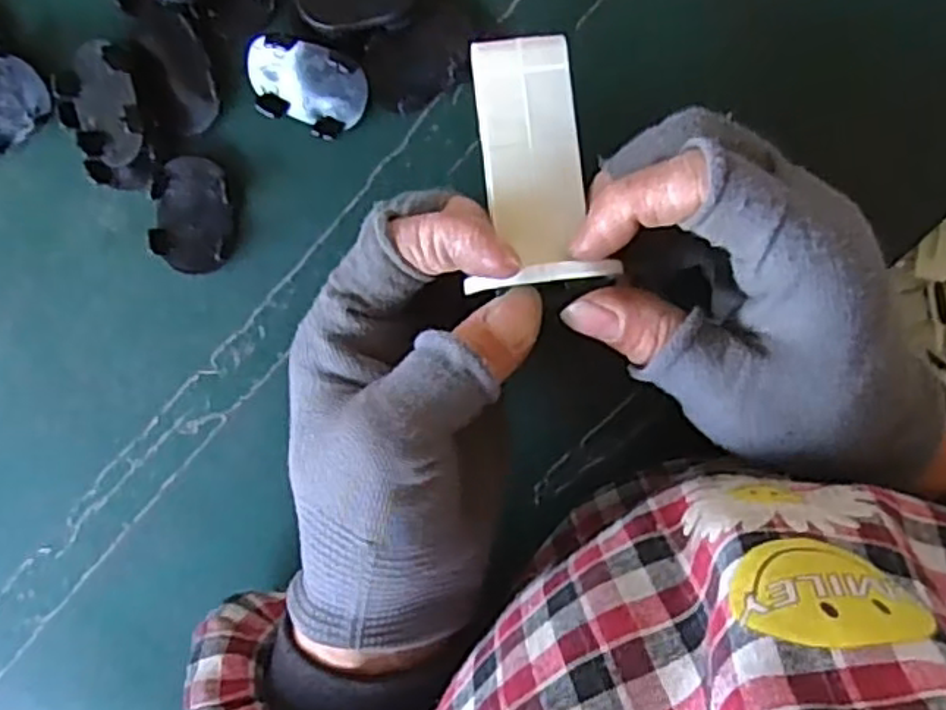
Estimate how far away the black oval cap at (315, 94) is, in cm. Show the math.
Edges: (245, 61), (366, 109)
Physical size: about 4.7 cm
Size in the image = sqrt((366 - 245)^2 + (109 - 61)^2) = 130 px
Focal length: about 820 px
Depth = focal length * physical size / size in the image = 820 * 4.7 / 130 = 29.6 cm
